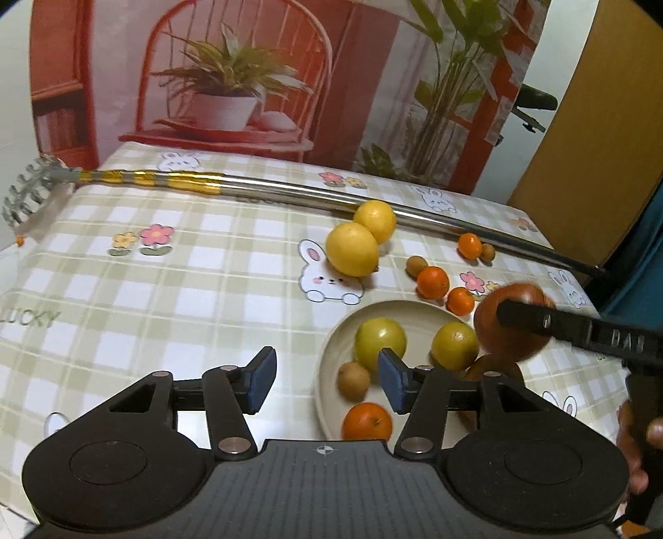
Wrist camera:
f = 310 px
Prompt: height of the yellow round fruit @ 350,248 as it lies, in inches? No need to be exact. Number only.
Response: 2

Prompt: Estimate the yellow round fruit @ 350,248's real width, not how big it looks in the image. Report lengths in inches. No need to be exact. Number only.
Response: 2

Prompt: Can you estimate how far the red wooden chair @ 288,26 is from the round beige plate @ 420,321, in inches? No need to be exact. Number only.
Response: 24

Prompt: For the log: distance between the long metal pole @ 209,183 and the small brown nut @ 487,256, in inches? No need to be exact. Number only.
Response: 17

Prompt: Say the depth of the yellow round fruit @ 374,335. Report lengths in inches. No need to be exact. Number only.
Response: 10

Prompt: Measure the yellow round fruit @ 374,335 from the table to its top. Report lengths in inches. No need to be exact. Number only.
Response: 2

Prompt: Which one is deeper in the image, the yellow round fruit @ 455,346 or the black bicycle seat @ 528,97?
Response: black bicycle seat

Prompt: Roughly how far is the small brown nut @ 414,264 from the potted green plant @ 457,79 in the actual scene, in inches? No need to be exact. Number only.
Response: 22

